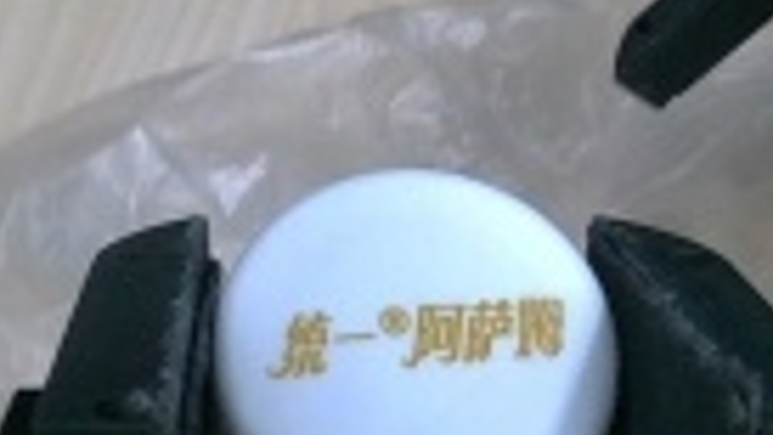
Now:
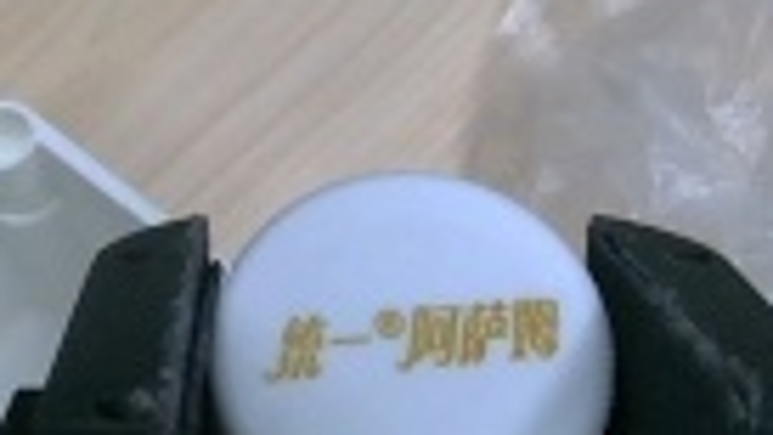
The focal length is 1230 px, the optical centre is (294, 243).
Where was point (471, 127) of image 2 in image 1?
out of view
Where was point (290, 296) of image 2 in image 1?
moved
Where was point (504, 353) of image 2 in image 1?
moved
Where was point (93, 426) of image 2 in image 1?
on the gripper
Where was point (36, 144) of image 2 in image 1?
out of view
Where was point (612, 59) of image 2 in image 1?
out of view
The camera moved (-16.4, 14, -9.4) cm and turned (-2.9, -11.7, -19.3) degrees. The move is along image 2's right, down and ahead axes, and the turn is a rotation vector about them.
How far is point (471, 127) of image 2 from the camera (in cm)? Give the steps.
Match in image 1: out of view, so can't triangulate
Estimated depth: about 37.9 cm
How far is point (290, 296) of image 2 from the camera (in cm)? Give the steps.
Match in image 1: it moved, so can't triangulate
Estimated depth: about 9.0 cm
